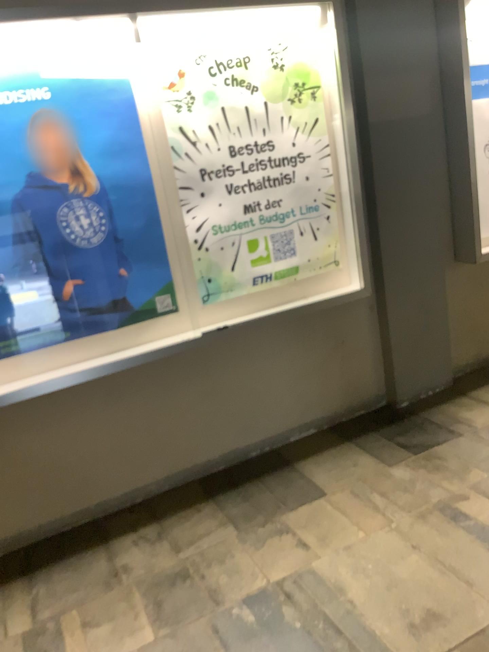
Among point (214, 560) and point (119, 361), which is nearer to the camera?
point (214, 560)

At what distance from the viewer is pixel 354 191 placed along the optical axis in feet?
9.48

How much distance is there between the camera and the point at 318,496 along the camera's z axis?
2527 millimetres

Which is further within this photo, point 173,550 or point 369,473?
point 369,473

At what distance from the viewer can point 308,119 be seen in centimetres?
274

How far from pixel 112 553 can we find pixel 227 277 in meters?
1.35

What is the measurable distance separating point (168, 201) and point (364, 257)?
1133mm

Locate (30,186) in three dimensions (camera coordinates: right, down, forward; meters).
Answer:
(-0.88, -0.55, 2.27)

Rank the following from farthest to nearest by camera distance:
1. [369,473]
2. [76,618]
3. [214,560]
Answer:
[369,473] > [214,560] > [76,618]

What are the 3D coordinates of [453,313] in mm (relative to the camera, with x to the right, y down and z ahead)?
(1287, -34, 3365)

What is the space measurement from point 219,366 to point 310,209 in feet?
3.10

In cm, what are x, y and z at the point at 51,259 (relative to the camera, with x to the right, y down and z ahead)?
(-82, -25, 235)

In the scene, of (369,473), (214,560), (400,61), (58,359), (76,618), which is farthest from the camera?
(400,61)

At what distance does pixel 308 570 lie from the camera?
2.08 m

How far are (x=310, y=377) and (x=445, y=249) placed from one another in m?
1.14

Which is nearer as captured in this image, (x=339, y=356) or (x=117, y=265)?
(x=117, y=265)

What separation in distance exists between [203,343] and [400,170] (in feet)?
4.71

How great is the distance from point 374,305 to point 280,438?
93 cm

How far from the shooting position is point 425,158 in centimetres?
308

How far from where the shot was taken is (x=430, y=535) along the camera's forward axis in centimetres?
215

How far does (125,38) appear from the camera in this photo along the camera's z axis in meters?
2.25

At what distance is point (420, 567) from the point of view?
1995 millimetres

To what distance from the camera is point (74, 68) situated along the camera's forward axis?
2.25m
